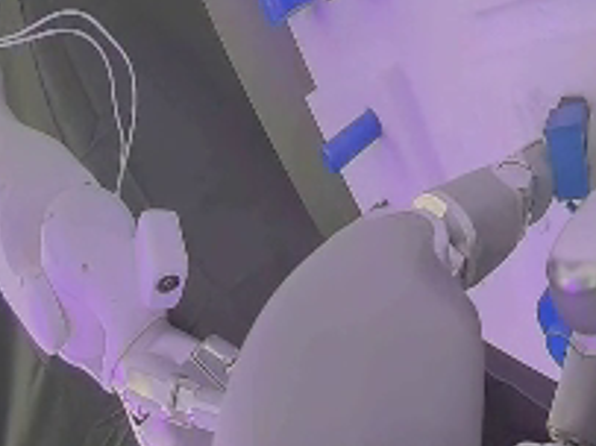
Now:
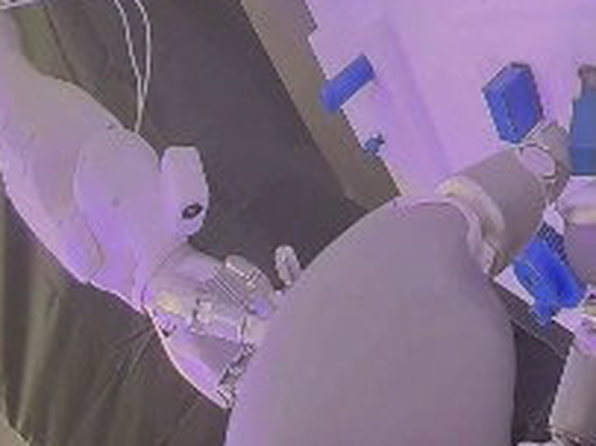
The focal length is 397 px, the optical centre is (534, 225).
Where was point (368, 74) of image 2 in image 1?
[375, 131]
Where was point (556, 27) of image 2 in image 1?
out of view
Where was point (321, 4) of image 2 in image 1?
[321, 58]
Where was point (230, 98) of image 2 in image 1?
[222, 172]
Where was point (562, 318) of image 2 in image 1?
hidden
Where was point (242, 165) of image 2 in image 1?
[234, 242]
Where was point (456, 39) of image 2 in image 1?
[485, 80]
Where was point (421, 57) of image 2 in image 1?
[439, 107]
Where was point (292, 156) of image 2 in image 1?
[285, 234]
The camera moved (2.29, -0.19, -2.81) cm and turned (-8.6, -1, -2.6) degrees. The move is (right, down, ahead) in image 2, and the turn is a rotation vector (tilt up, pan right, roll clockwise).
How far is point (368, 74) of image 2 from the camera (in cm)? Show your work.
Same point in image 1: (375, 131)
Lens distortion: too large to triangulate
Estimated depth ≈ 24.6 cm
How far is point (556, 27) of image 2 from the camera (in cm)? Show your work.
Same point in image 1: out of view, so can't triangulate
Estimated depth ≈ 13.0 cm
